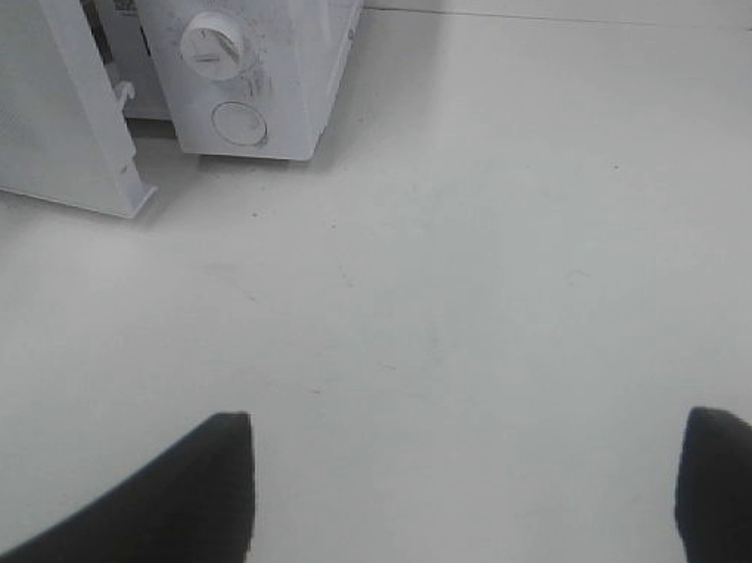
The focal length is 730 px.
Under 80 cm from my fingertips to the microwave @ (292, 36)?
Yep
